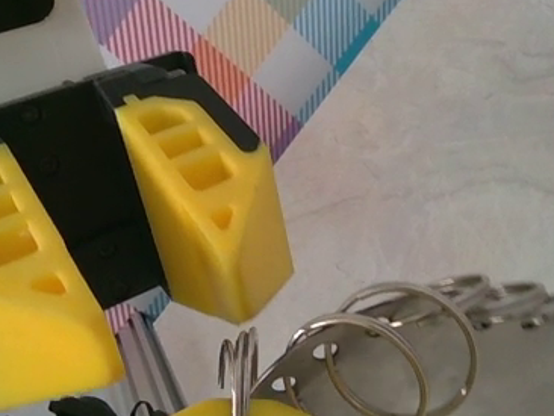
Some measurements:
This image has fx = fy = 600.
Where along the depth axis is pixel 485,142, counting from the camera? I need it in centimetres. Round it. About 52 cm from the camera.
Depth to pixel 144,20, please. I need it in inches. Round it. Looks like 28 in.
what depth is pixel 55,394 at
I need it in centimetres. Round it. Approximately 11 cm.
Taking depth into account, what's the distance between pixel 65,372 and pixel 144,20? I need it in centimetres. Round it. The distance is about 67 cm.
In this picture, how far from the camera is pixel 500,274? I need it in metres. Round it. 0.44 m, roughly.
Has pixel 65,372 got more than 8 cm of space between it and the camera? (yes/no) Yes
